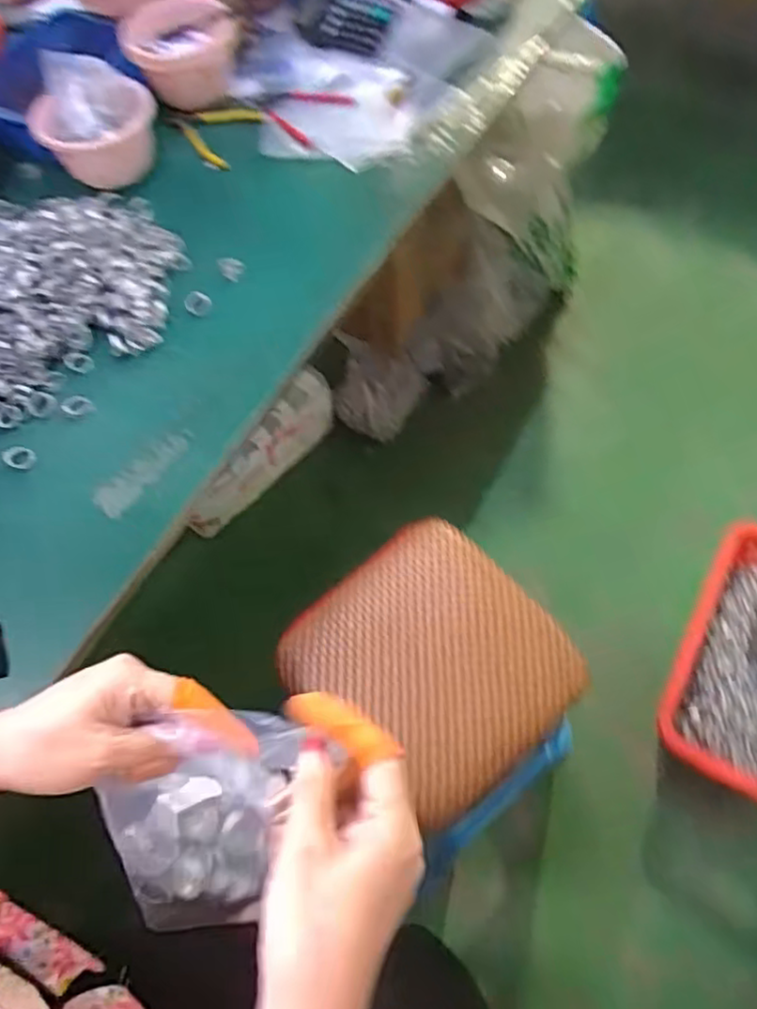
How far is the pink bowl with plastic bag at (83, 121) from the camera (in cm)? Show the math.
Edges: (91, 56), (91, 187)
True size ≈ 16.9 cm
Size in the image = 187 - 56 = 131 px
Focal length ≈ 700 px
Depth = focal length * true size / size in the image = 700 * 16.9 / 131 = 90.3 cm
